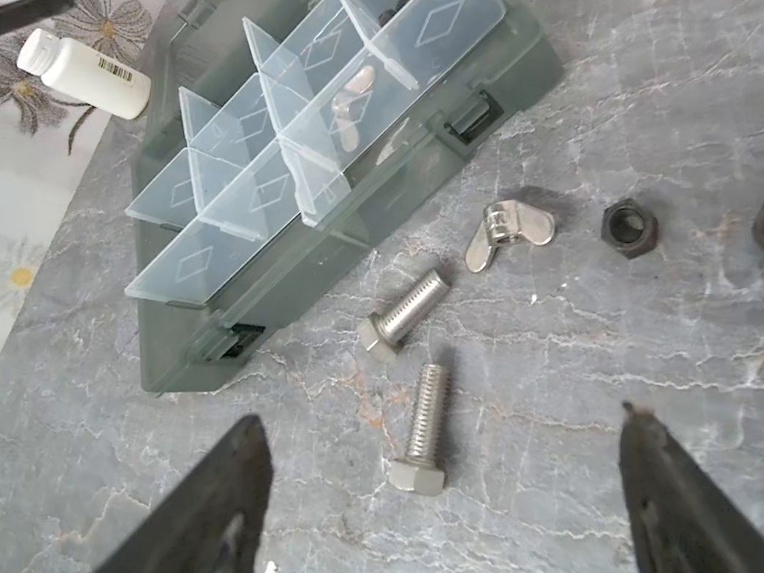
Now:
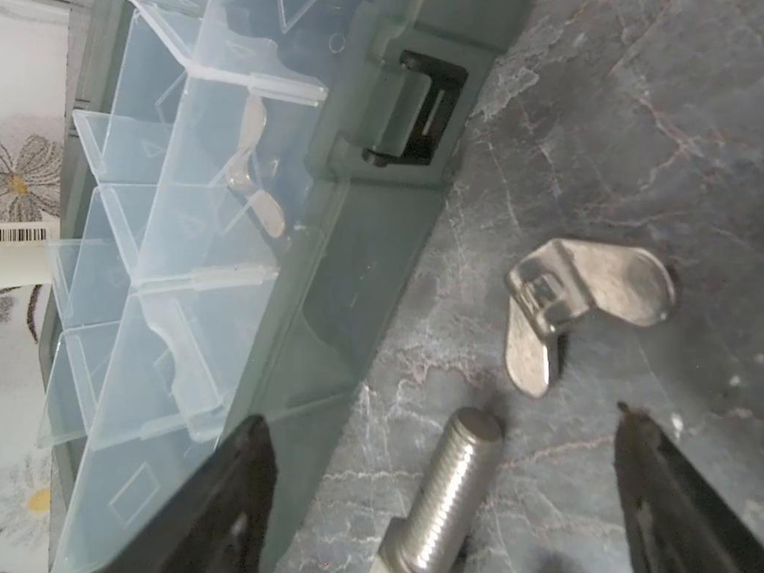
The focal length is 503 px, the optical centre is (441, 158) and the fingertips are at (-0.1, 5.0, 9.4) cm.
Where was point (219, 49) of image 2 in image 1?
[381, 40]
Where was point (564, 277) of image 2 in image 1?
[512, 215]
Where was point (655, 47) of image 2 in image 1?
[589, 139]
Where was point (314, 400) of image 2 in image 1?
[354, 238]
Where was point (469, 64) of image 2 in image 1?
[506, 108]
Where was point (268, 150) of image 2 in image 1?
[366, 100]
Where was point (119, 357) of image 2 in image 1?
[247, 173]
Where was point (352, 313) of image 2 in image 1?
[385, 212]
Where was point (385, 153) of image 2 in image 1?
[454, 129]
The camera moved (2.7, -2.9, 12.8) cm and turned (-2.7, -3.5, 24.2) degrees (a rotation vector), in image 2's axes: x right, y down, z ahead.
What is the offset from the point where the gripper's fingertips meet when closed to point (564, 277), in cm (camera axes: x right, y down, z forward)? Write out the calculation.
Match in image 1: (512, 215)
Lens distortion: small
Corrected for the turn = (512, 215) rotated by (2.7, 3.5, -24.2) degrees = (555, 152)
Shift in y = 152 - 277 = -125 px
Pixels from centre = 152 - 158 = -6 px
Depth = (focal length × move down - pixels from centre × move ahead) / shift = (503 × (-2.9) - (-6) × 12.8) / (-125) = (-1458.7 - (-76.8)) / (-125) = -1381.9 / (-125) = 11.1 cm
Right of the camera ≈ 2.7 cm
Down from the camera ≈ 2.4 cm
From the fingertips = (right, down, depth) - fingertips = (2.7, 2.4, 11.1) - (-0.1, 5.0, 9.4) = (2.8, -2.6, 1.7) cm
Would closing now pinch that exact spot? no
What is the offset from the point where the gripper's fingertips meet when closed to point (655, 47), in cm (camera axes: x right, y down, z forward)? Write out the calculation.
Match in image 1: (589, 139)
Lens distortion: small
Corrected for the turn = (589, 139) rotated by (2.7, 3.5, -24.2) degrees = (597, 48)
Shift in x = 597 - 655 = -58 px
Pixels from centre = 597 - 441 = 156 px
Depth = (focal length × move right - pixels from centre × move ahead) / shift = (503 × 2.7 - 156 × 12.8) / (-58) = (1358.1 - 1996.8) / (-58) = -638.7 / (-58) = 11.0 cm
Right of the camera = (x - centre x) × depth / focal length = (655 - 441) × 11.0 / 503 = 4.7 cm
Down from the camera = (y - centre y) × depth / focal length = (47 - 158) × 11.0 / 503 = -2.4 cm
From the fingertips = (right, down, depth) - fingertips = (4.7, -2.4, 11.0) - (-0.1, 5.0, 9.4) = (4.8, -7.4, 1.6) cm
Would closing now pinch that exact spot? no
